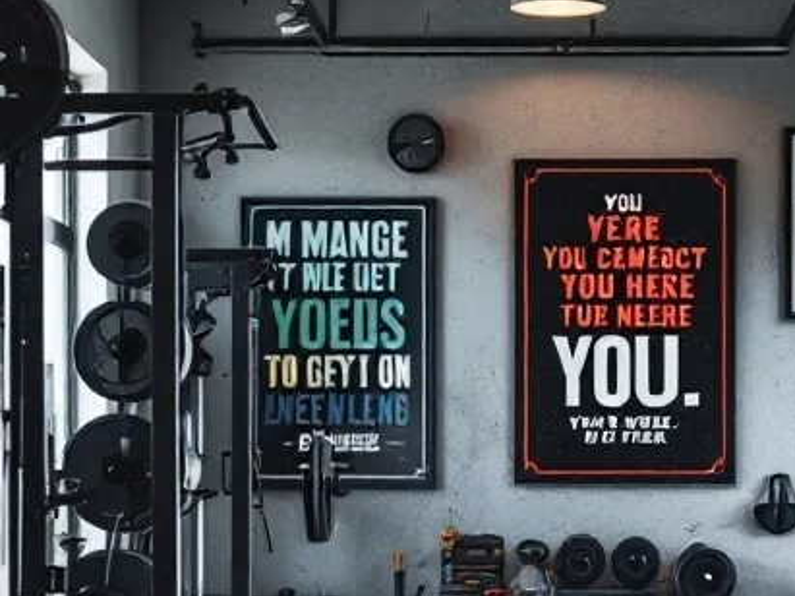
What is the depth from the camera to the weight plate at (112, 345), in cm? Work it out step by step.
Opposite edges: (118, 299), (118, 403)
Actual size across the view: about 32.9 cm
Size in pixels = 403 - 299 = 104 px
Focal length: about 1930 px
Distance = focal length * actual size / size in pixels = 1930 * 32.9 / 104 = 610.5 cm
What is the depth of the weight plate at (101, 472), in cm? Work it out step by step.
Opposite edges: (108, 414), (107, 532)
Actual size across the view: about 35.1 cm
Size in pixels = sqrt((108 - 107)^2 + (532 - 414)^2) = 118 px
Distance = focal length * actual size / size in pixels = 1930 * 35.1 / 118 = 574.1 cm
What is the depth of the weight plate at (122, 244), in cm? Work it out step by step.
Opposite edges: (124, 200), (124, 288)
Actual size across the view: about 28.5 cm
Size in pixels = 288 - 200 = 88 px
Distance = focal length * actual size / size in pixels = 1930 * 28.5 / 88 = 625.1 cm
